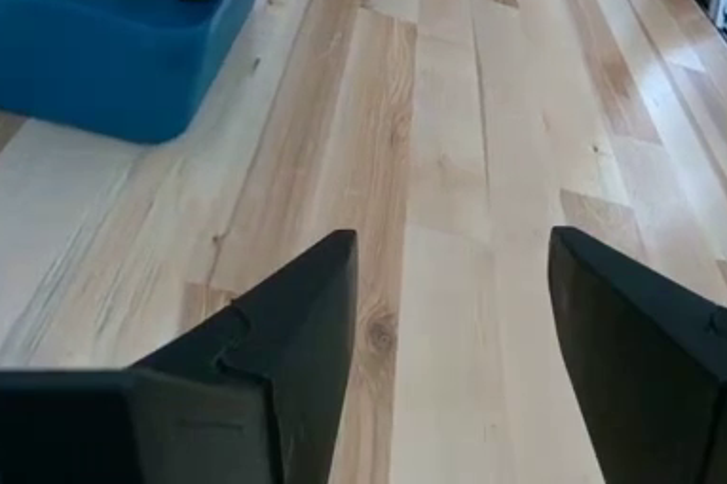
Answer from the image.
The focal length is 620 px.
[INFO] the blue tray at (97, 59) L-R distance from jaws: left by 13.4 centimeters
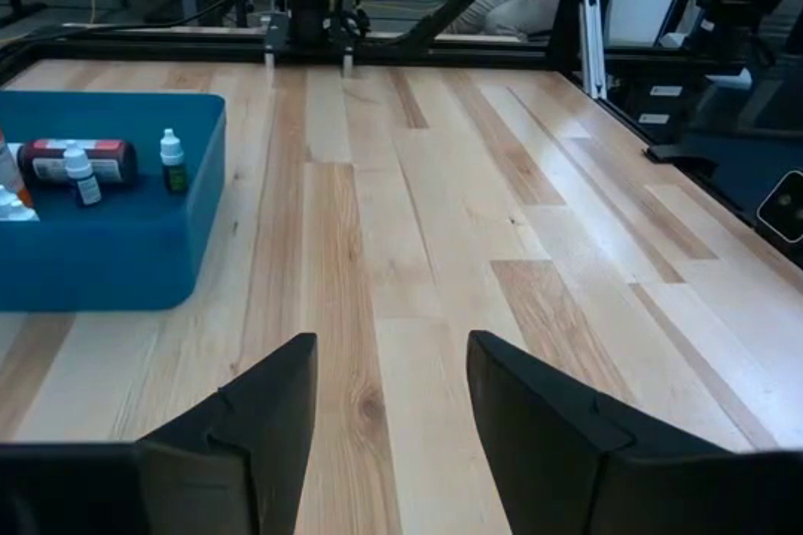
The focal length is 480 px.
[INFO] the blue tray at (109, 257) L-R distance from jaws: left by 14.1 centimeters
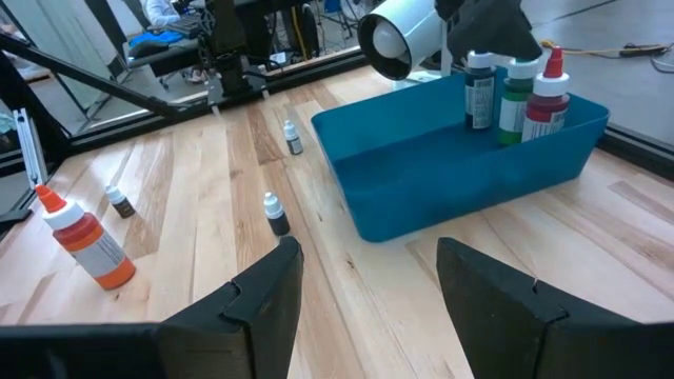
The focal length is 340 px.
[INFO] the blue plastic tray at (419, 188) L-R distance from jaws: right by 5.8 centimeters
